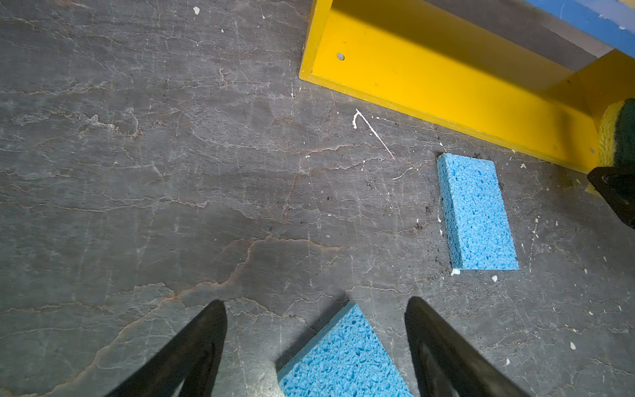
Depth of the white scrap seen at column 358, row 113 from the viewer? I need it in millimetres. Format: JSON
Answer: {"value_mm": 258}
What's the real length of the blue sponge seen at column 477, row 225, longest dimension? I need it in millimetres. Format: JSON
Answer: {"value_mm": 119}
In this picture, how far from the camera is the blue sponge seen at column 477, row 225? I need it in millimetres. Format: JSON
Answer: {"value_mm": 241}
